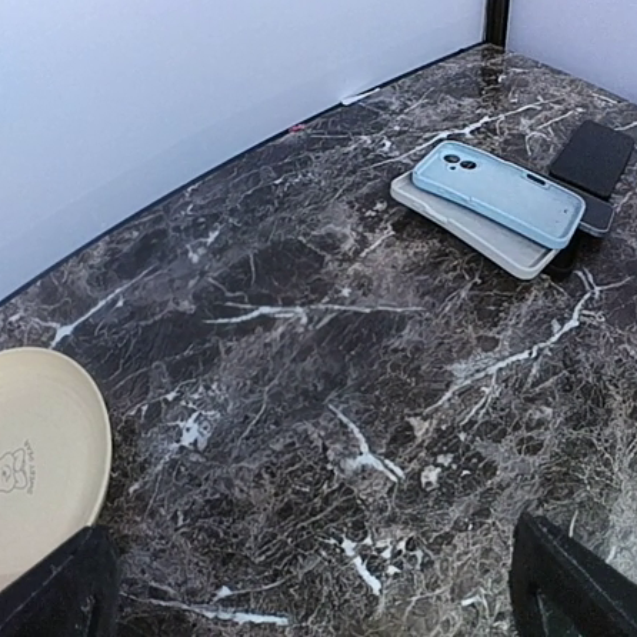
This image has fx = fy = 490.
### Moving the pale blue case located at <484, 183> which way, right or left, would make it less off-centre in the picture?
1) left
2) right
1

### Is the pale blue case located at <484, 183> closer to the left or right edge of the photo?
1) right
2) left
1

